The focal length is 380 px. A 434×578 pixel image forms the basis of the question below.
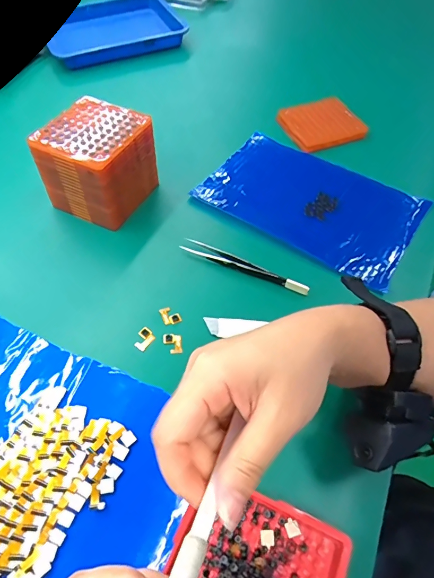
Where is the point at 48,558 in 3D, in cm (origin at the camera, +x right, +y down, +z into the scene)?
(-10.3, 16.5, 23.2)

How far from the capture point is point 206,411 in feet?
0.587

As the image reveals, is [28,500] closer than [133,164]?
Yes

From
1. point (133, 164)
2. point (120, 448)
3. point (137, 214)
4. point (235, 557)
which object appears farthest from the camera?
point (137, 214)

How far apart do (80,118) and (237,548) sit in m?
0.378

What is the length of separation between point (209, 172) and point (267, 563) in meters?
0.371

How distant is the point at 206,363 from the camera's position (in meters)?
0.185

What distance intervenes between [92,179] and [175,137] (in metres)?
0.187

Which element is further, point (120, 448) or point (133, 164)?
point (133, 164)

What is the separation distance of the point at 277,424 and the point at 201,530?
0.184 feet

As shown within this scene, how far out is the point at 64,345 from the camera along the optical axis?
0.313 m

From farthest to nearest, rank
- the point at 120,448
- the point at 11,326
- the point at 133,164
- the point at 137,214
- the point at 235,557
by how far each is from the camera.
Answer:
the point at 137,214 > the point at 133,164 > the point at 11,326 > the point at 120,448 > the point at 235,557

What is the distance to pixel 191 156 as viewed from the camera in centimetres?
46.7

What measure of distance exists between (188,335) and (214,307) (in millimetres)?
35

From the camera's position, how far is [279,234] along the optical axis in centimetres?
38.0

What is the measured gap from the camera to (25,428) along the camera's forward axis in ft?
0.902

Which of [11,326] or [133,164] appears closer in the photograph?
[11,326]

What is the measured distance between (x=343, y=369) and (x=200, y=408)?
9.6 cm

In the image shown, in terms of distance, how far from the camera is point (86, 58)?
565 millimetres

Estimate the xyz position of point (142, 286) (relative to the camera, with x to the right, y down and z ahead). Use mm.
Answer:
(-69, -2, 348)

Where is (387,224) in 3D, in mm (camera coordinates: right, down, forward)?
(180, -69, 399)

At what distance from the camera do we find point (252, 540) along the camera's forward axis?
0.238 meters

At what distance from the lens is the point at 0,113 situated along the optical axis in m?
0.498
